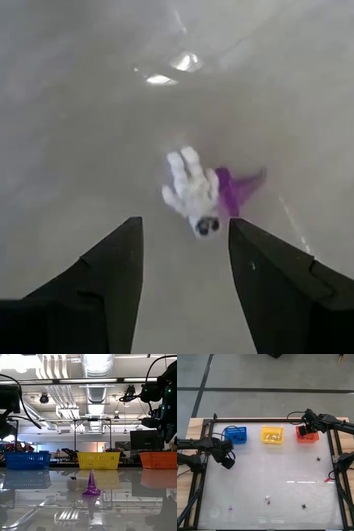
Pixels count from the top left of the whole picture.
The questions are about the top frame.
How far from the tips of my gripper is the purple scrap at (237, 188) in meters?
0.032 metres
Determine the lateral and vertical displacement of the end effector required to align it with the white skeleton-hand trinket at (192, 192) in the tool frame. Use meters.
Right by 0.002 metres and up by 0.010 metres
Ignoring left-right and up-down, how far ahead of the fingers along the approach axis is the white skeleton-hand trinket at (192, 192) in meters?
0.010 metres
